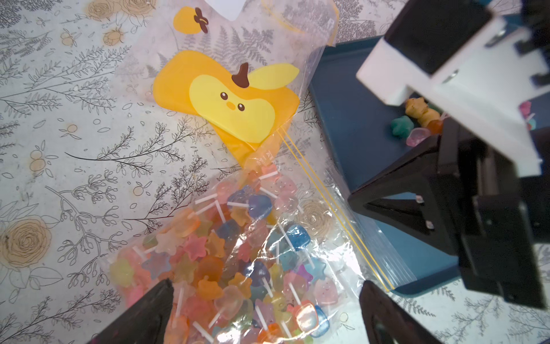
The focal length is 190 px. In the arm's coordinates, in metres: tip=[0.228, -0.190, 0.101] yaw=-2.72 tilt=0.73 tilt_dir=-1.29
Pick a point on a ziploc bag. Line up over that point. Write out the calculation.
Ziploc bag: at (224, 70)
Going straight down, the gripper lands at: (257, 263)
Gap right in the picture ≈ -0.037 m
Gap up in the picture ≈ 0.168 m
Picture right, in the arm's axes = (cos(yaw), sin(yaw)) = (cos(-2.72), sin(-2.72)) = (-0.912, -0.409)
Picture up, in the arm's axes = (-sin(yaw), cos(yaw)) = (0.409, -0.912)
Move = gap right * picture right + gap up * picture up = -0.037 * (-0.912, -0.409) + 0.168 * (0.409, -0.912) = (0.102, -0.138) m
New position = tip + move = (0.228, -0.190) + (0.102, -0.138) = (0.330, -0.328) m
Distance to move = sqrt(0.102^2 + (-0.138)^2) = 0.172 m
Lined up before the move (within 0.02 m)? 0.172 >= 0.02, so no
